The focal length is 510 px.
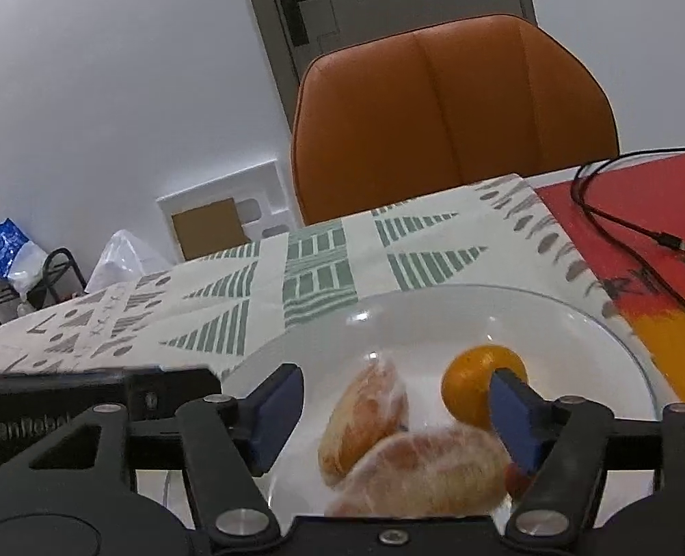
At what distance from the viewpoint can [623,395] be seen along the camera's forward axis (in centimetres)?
17.6

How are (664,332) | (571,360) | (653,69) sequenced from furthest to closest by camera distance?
(653,69) → (664,332) → (571,360)

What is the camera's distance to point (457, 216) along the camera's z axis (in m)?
0.438

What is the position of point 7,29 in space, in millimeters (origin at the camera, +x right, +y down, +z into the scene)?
(-1287, -894, 1440)

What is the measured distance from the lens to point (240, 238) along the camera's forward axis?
5.788ft

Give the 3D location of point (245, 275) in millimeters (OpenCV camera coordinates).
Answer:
(-88, -2, 456)

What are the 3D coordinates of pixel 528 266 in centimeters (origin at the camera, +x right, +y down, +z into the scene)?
(12.3, -0.7, 32.3)

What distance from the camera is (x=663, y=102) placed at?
3.006ft

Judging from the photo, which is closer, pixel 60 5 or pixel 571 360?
pixel 571 360

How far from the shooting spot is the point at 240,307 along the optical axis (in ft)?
1.322

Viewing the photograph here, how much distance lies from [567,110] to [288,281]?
0.506 m

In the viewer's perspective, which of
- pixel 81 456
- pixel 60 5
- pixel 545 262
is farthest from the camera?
pixel 60 5

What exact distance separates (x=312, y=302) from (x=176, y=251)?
1.527m

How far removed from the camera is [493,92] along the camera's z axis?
0.704 metres

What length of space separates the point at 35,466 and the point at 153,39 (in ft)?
5.767

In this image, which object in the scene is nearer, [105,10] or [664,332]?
[664,332]

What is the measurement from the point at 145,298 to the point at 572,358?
413mm

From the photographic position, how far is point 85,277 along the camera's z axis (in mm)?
1889

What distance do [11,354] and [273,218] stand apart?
1.321 m

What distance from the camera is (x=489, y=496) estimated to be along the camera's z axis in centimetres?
18.4

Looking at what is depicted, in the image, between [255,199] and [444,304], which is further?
[255,199]

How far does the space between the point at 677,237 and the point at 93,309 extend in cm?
54.9

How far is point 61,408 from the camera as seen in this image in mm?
105
